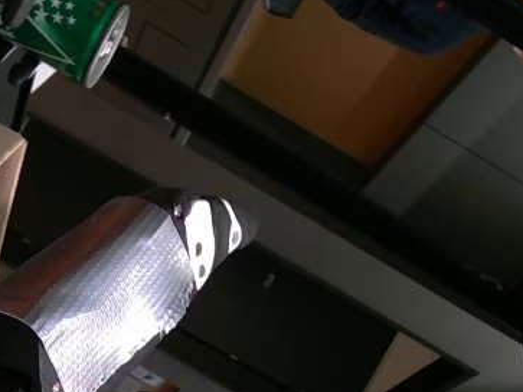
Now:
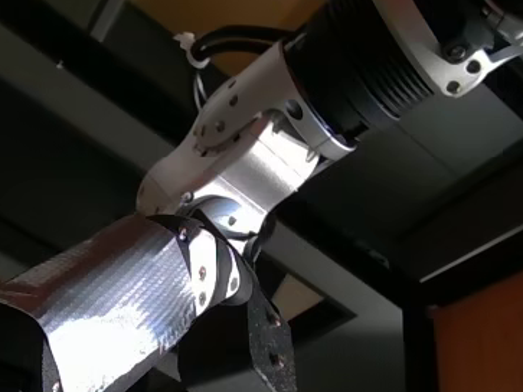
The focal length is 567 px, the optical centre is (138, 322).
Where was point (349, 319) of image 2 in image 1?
[469, 377]
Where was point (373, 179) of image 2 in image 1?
[484, 230]
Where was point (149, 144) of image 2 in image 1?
[247, 208]
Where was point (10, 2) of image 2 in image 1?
[125, 68]
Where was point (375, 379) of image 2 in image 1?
out of view
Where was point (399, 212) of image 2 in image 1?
[517, 263]
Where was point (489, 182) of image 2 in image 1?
out of view
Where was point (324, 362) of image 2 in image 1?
out of view
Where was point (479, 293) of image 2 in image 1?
out of view
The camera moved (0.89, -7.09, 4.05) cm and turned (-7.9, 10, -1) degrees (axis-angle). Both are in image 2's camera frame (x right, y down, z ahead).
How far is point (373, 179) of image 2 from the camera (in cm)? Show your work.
Same point in image 1: (484, 230)
Lens distortion: small
Corrected for the turn = (484, 230) rotated by (7.9, -10, 1) degrees = (370, 164)
Parallax in y = 164 − 179 = -15 px
Pixels from centre = 164 − 322 = -158 px
Depth = (focal length × move down − pixels from centre × move ahead) ÷ parallax = (567 × (-7.09) − (-158) × 4.05) ÷ (-15) = (-4020.03 − (-639.9)) ÷ (-15) = -3380.13 ÷ (-15) = 225.3 cm
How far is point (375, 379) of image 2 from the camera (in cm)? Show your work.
Same point in image 1: out of view, so can't triangulate
Depth ≈ 263.3 cm
